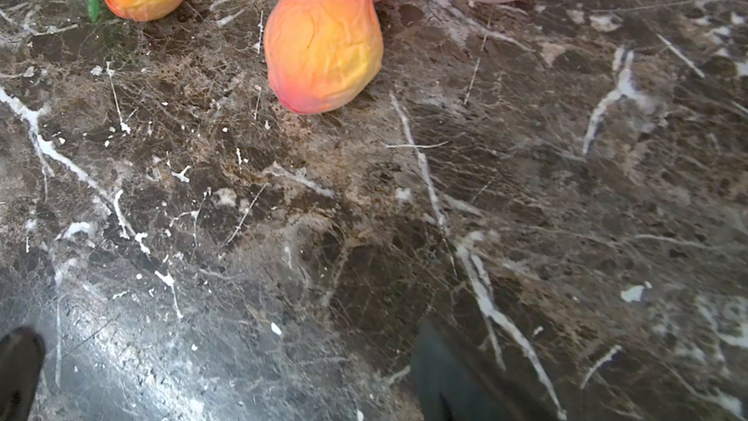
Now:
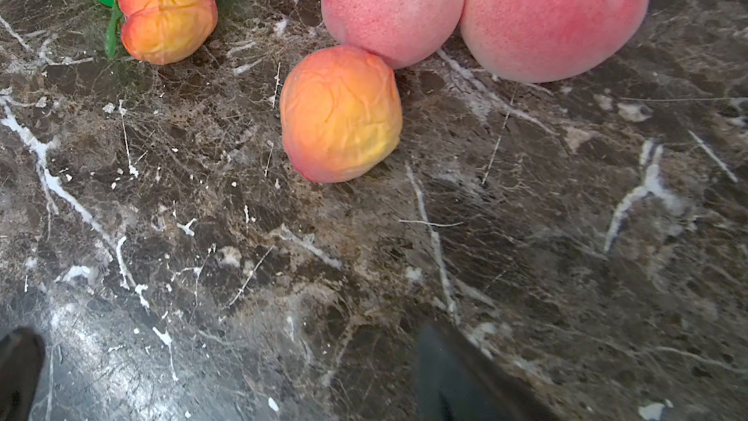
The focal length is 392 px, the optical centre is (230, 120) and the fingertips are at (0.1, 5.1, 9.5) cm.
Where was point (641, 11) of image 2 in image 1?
out of view
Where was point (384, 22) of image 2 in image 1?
out of view
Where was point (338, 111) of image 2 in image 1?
[319, 35]
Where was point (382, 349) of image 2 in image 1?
[377, 266]
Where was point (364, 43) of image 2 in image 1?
out of view
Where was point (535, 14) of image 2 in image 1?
out of view
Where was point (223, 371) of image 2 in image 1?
[226, 303]
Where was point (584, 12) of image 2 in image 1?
out of view
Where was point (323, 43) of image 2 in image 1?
out of view
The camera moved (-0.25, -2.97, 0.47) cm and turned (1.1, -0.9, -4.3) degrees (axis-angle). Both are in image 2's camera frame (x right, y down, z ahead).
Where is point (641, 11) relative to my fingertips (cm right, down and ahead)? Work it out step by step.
Same point in image 1: out of view, so can't triangulate
Estimated depth ≈ 19.8 cm
Right of the camera ≈ 20.9 cm
Down from the camera ≈ -5.1 cm
Offset = (right, down, depth) − fingertips = (20.9, -5.1, 19.8) − (0.1, 5.1, 9.5) = (20.8, -10.2, 10.3) cm
Between the fingers? no
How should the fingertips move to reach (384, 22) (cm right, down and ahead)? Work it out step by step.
Same point in image 1: out of view, so can't triangulate
Estimated depth ≈ 22.3 cm
Right of the camera ≈ 8.8 cm
Down from the camera ≈ -5.2 cm
Offset = (right, down, depth) − fingertips = (8.8, -5.2, 22.3) − (0.1, 5.1, 9.5) = (8.7, -10.3, 12.8) cm
Between the fingers? no
